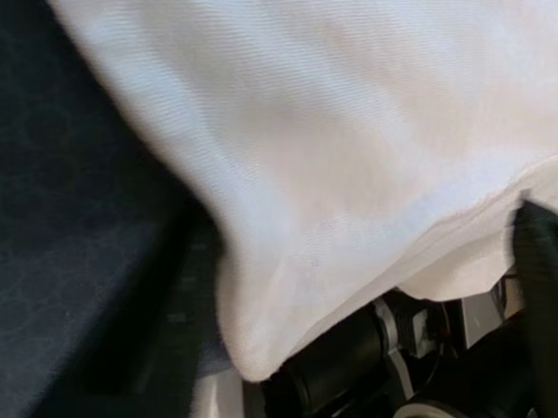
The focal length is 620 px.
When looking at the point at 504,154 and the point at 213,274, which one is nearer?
the point at 213,274

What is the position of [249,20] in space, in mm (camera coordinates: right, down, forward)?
(-5, -33, 112)

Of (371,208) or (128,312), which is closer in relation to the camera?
(128,312)

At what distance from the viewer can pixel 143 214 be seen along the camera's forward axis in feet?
0.403

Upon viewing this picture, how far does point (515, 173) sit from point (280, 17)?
113mm

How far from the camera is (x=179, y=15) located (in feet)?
0.341

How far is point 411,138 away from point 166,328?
0.083 meters

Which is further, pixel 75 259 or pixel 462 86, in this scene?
pixel 462 86

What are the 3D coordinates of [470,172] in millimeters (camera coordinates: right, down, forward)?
(55, -10, 174)

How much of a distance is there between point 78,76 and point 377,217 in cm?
7.4

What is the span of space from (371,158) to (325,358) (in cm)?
57.3

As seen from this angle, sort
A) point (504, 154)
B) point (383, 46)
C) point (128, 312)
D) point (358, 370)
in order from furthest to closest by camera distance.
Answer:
point (358, 370)
point (504, 154)
point (383, 46)
point (128, 312)

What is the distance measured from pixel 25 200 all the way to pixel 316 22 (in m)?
0.063

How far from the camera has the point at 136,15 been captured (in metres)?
0.100

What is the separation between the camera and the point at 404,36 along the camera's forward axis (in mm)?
139

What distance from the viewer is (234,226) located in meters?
0.118

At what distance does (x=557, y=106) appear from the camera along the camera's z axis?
0.651 feet

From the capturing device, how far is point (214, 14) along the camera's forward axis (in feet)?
0.353

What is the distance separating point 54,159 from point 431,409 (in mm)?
424

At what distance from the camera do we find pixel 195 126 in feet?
0.364

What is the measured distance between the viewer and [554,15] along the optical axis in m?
0.179

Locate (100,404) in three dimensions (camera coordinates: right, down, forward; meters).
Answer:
(-0.023, 0.025, 0.080)

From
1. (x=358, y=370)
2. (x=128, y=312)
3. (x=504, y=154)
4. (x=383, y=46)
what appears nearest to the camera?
(x=128, y=312)
